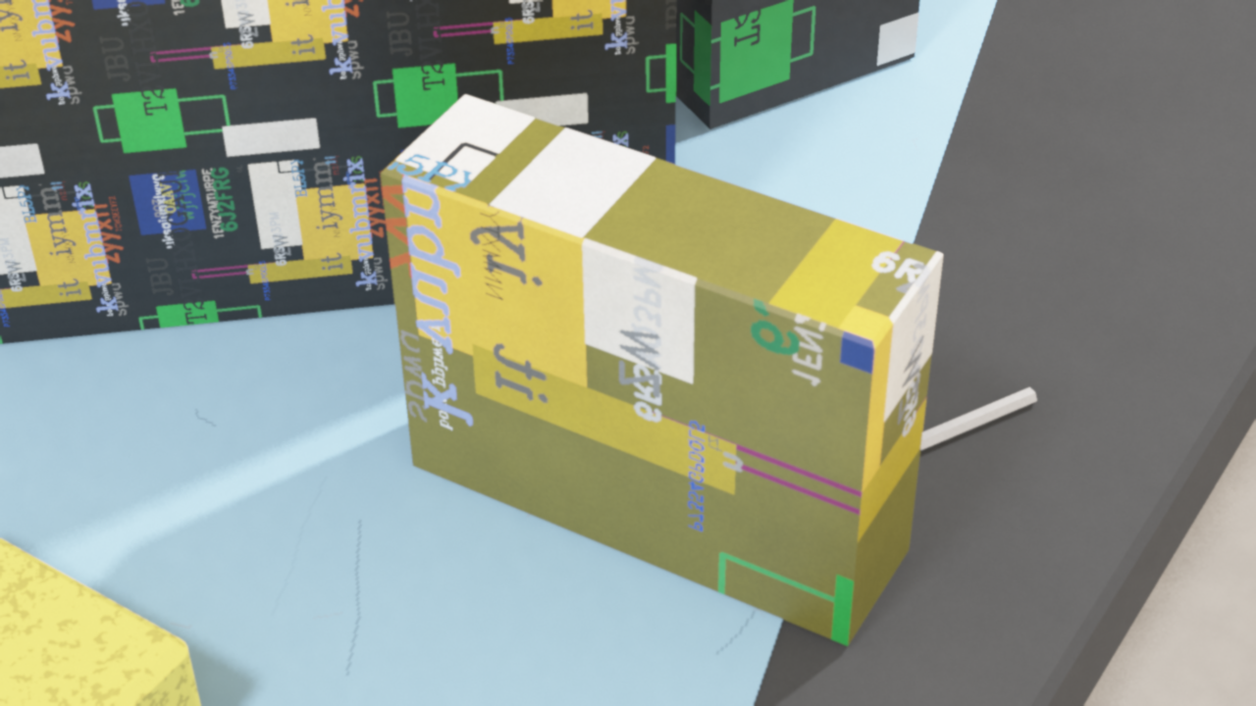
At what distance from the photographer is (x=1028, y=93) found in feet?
1.635

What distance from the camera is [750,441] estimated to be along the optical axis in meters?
0.353

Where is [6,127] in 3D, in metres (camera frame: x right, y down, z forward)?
(-0.117, -0.042, 0.400)

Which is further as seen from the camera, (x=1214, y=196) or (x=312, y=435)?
(x=1214, y=196)

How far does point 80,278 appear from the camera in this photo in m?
0.426

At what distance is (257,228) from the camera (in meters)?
0.424

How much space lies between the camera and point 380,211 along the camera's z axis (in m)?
0.425

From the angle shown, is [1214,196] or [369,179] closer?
[369,179]

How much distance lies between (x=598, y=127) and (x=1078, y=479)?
0.378ft

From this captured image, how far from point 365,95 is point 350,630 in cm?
10.3

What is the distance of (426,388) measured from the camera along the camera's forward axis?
0.390 meters

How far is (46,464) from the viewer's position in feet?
1.343

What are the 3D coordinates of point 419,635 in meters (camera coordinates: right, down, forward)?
(-0.037, 0.050, 0.376)

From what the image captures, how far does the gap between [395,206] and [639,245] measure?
4.6 centimetres

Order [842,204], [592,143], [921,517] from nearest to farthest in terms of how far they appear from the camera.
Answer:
1. [592,143]
2. [921,517]
3. [842,204]

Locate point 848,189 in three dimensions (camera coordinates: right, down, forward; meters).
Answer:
(0.049, -0.036, 0.471)

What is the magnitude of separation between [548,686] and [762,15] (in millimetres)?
176

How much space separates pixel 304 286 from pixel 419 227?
0.079m

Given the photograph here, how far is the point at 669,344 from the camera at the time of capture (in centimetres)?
34.9

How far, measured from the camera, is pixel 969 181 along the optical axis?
1.553 feet

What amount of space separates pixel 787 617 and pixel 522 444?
57 mm

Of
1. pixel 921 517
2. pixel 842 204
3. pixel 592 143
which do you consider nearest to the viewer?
pixel 592 143

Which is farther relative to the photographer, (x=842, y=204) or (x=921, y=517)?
(x=842, y=204)
